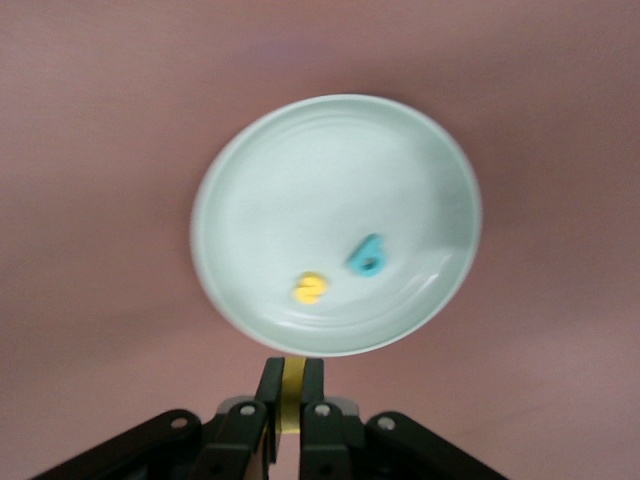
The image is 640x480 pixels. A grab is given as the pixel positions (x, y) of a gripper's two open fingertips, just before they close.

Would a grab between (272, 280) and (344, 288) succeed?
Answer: Yes

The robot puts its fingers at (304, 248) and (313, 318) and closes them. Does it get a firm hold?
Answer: No

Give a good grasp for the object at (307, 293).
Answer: [[305, 304], [312, 266]]

